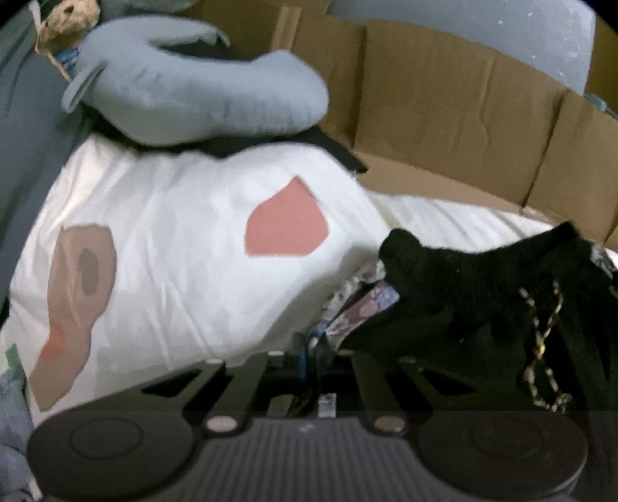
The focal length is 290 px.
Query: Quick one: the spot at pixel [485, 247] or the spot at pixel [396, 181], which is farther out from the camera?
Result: the spot at pixel [396, 181]
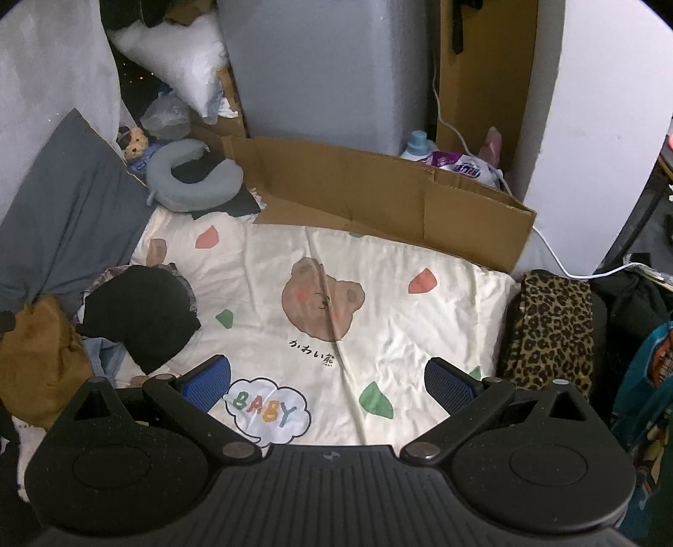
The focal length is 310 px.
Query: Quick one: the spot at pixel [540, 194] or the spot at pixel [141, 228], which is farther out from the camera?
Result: the spot at pixel [141, 228]
